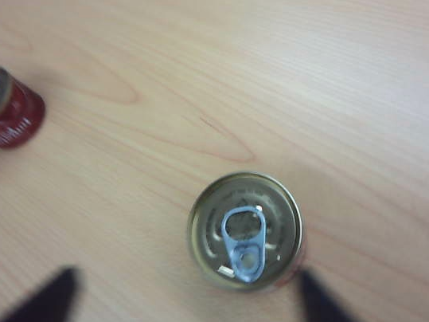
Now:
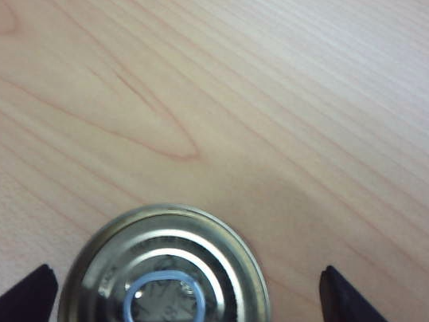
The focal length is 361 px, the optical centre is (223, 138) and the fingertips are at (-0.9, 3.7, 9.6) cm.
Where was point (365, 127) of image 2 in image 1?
[359, 129]
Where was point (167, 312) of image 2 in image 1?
[245, 228]
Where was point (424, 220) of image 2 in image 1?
[404, 181]
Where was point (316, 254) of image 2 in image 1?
[335, 209]
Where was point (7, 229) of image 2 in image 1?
[141, 216]
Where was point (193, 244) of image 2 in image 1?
[256, 192]
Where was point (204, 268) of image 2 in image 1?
[264, 204]
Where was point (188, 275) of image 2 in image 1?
[255, 208]
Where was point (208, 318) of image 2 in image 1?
[268, 228]
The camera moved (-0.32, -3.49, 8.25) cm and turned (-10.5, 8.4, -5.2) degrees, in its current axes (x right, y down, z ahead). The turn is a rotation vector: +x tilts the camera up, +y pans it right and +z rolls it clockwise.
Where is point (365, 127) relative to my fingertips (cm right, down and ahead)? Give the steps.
In image 1: (359, 129)
Lens distortion: small
Without the rotation = (359, 129) rotated by (10.5, -8.4, 5.2) degrees = (306, 73)
Disparity in x = 306 - 365 = -59 px
Pixels from centre = 306 - 223 = 83 px
Depth = (focal length * move right - pixels from centre * move ahead) / disparity = (361 * (-0.32) - 83 * 8.25) / (-59) = (-115.52 - 684.75) / (-59) = -800.27 / (-59) = 13.6 cm
Right of the camera = (x - centre x) * depth / focal length = (365 - 223) * 13.6 / 361 = 5.3 cm
Down from the camera = (y - centre y) * depth / focal length = (127 - 138) * 13.6 / 361 = -0.4 cm
From the fingertips = (right, down, depth) - fingertips = (5.3, -0.4, 13.6) - (-0.9, 3.7, 9.6) = (6.2, -4.1, 4.0) cm
Would the fingertips close on that exact spot? no
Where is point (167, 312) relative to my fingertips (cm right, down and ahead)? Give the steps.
In image 1: (245, 228)
Lens distortion: small
Without the rotation = (245, 228) rotated by (10.5, -8.4, 5.2) degrees = (187, 159)
Disparity in y = 159 - 312 = -153 px
Pixels from centre = 159 - 138 = 21 px
Depth = (focal length * move down - pixels from centre * move ahead) / disparity = (361 * (-3.49) - 21 * 8.25) / (-153) = (-1259.89 - 173.25) / (-153) = -1433.14 / (-153) = 9.4 cm
Right of the camera = (x - centre x) * depth / focal length = (167 - 223) * 9.4 / 361 = -1.5 cm
Down from the camera = (y - centre y) * depth / focal length = (312 - 138) * 9.4 / 361 = 4.5 cm
From the fingertips = (right, down, depth) - fingertips = (-1.5, 4.5, 9.4) - (-0.9, 3.7, 9.6) = (-0.6, 0.8, -0.2) cm
Would the fingertips close on that exact spot? yes
